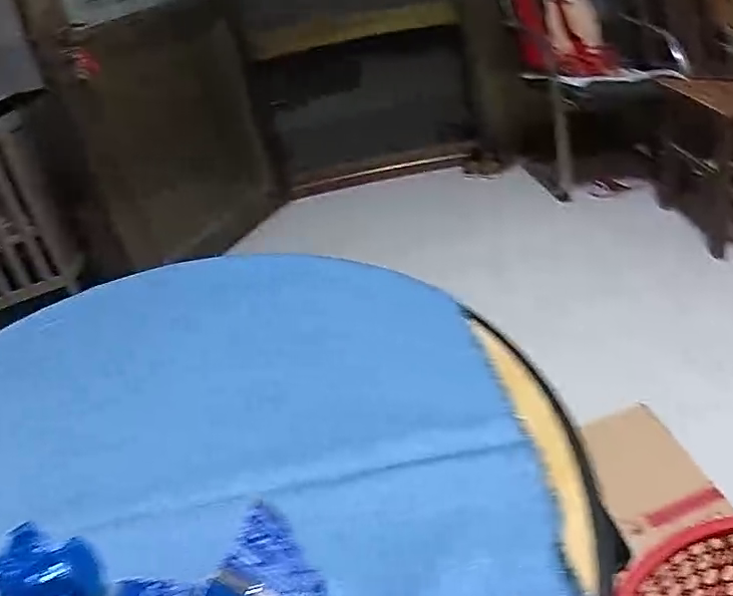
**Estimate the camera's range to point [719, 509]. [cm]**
approx. 49.9 centimeters

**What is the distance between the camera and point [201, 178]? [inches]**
approx. 91.2 inches

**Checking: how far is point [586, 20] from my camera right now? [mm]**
approx. 2316 millimeters

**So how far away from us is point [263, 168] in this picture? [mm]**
approx. 2669 millimeters

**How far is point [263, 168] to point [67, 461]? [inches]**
approx. 90.7 inches

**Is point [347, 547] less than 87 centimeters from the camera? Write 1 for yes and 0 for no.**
1

